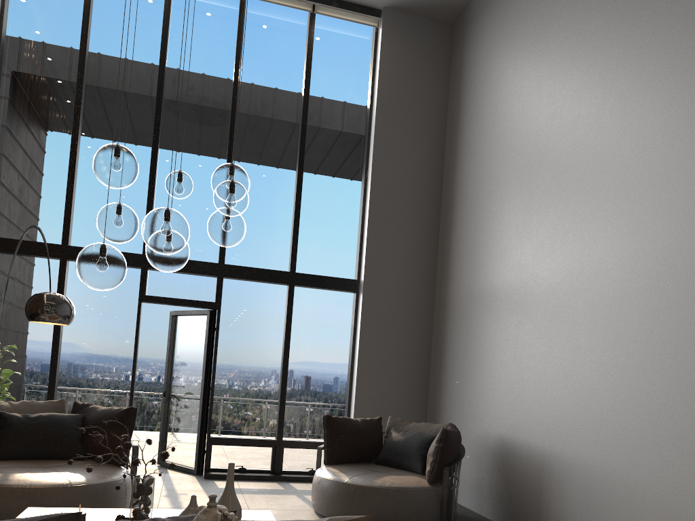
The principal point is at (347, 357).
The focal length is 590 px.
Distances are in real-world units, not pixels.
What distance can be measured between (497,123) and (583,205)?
201cm

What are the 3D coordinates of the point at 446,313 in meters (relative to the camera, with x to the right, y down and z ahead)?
(1.20, -0.52, 7.15)

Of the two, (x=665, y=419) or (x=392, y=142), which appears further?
(x=392, y=142)

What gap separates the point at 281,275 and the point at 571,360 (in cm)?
372

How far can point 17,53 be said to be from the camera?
260 inches

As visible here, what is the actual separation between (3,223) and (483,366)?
5.45m

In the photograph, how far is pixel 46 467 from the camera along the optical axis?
4582 mm

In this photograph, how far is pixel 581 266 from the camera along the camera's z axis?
186 inches

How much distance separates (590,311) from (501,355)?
133 centimetres

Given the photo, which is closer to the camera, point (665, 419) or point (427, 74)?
point (665, 419)

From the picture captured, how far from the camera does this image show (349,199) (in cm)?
757

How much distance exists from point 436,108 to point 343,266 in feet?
7.74

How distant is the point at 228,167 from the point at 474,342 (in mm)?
3795

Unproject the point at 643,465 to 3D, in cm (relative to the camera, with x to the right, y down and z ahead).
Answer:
(195, 71, 391)

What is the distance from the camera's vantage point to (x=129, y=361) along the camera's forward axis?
6.85m

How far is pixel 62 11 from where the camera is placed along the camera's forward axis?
6.74 meters

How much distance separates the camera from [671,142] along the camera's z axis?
154 inches

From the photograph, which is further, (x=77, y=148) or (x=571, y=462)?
(x=77, y=148)

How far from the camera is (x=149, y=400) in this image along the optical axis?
37.0 ft

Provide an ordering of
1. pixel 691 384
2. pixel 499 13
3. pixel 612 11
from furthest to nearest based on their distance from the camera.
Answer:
pixel 499 13, pixel 612 11, pixel 691 384

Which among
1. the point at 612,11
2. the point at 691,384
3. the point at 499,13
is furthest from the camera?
the point at 499,13

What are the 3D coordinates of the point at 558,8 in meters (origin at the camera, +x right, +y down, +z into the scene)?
(1.90, -3.13, 5.34)

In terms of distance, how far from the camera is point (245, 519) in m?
3.63
